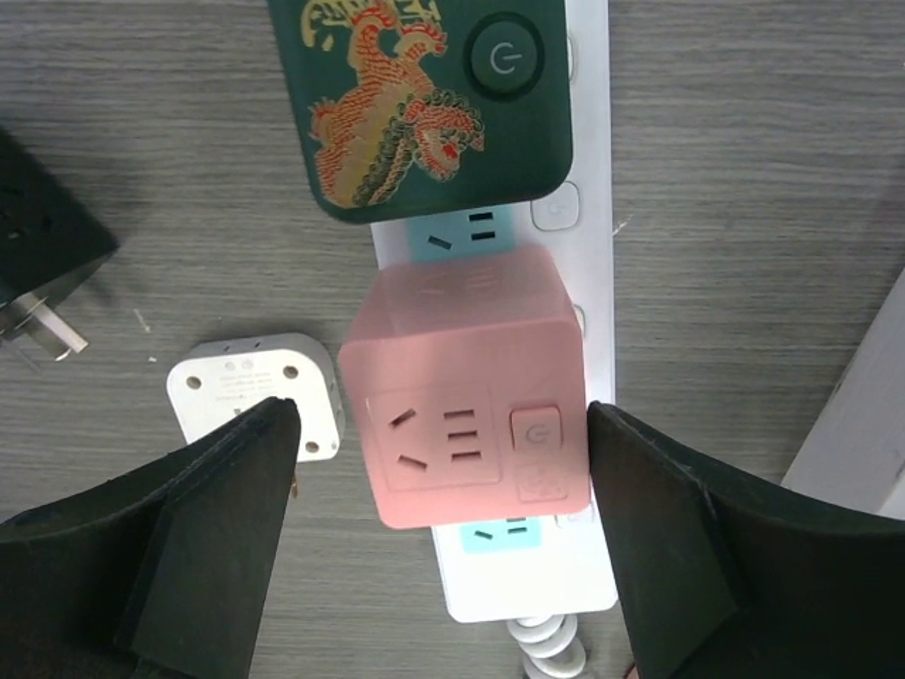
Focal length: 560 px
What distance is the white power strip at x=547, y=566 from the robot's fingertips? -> Approx. 0.128 metres
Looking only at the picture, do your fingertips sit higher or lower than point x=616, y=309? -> Lower
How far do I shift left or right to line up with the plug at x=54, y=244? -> Left: 0.131 metres
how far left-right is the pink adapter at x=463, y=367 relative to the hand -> Right: 0.006 metres
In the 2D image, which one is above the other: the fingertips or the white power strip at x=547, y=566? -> The fingertips
